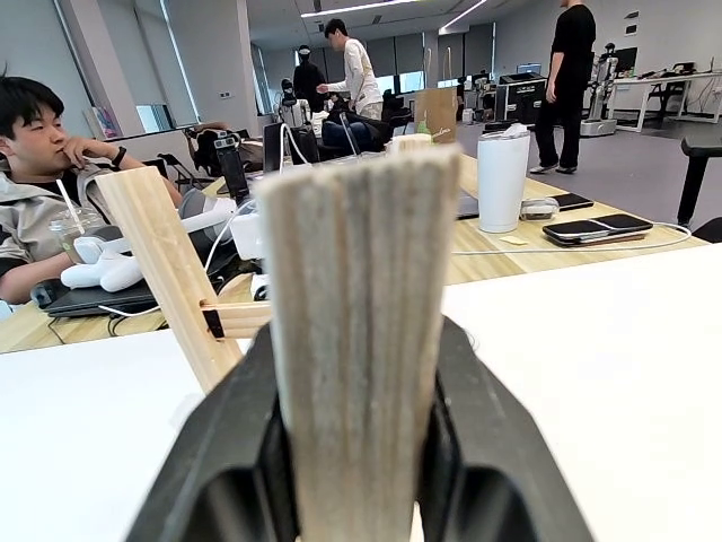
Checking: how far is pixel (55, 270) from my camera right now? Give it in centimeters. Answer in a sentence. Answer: The estimated depth of pixel (55, 270) from the camera is 85.2 cm.
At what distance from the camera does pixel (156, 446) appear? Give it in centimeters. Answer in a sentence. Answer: The camera is separated from pixel (156, 446) by 30.9 cm.
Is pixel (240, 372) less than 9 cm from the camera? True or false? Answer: True
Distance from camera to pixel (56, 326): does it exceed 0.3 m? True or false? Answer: True
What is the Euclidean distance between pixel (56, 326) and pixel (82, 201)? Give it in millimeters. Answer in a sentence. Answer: Pixel (56, 326) and pixel (82, 201) are 642 mm apart.
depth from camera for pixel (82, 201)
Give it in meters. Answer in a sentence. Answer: The distance between the lens and pixel (82, 201) is 1.003 m.
